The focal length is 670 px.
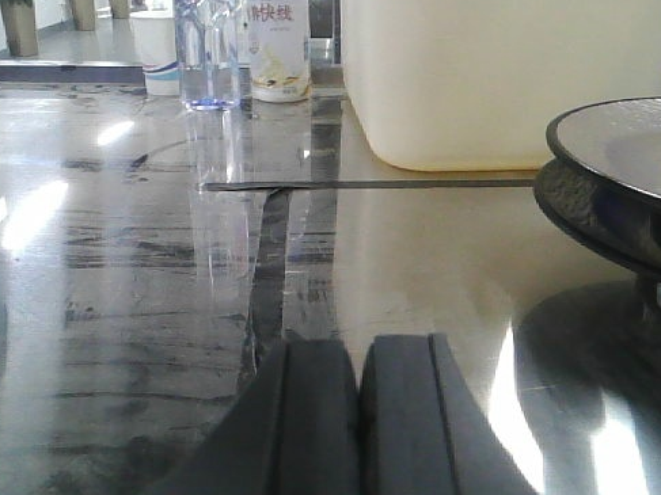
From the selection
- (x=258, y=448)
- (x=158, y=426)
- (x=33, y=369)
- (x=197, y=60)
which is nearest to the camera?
(x=258, y=448)

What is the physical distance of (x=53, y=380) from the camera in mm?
262

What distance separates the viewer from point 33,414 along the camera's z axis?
0.796 feet

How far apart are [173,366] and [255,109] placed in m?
0.43

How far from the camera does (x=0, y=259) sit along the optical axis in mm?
358

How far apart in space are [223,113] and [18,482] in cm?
47.6

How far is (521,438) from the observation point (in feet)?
0.75

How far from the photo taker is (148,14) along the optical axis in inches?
27.01

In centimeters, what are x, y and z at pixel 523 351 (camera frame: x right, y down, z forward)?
(7.9, 4.3, 27.5)

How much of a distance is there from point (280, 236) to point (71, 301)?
117mm

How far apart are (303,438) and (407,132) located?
404 millimetres

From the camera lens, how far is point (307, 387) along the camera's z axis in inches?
3.76

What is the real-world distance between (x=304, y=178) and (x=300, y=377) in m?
0.38

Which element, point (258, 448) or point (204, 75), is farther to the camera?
point (204, 75)

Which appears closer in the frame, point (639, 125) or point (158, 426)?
point (158, 426)

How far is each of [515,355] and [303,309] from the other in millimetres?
96

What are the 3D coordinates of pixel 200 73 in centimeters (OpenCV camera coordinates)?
(-12.5, -16.7, 64.1)

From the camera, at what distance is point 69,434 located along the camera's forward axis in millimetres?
233

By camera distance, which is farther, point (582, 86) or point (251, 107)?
point (251, 107)

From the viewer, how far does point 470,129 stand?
1.530 ft

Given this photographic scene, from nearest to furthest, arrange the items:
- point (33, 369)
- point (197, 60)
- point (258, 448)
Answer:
point (258, 448) < point (33, 369) < point (197, 60)

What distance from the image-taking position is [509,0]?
0.42 meters

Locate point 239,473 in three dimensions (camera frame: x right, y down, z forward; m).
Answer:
(-0.010, 0.025, 0.077)
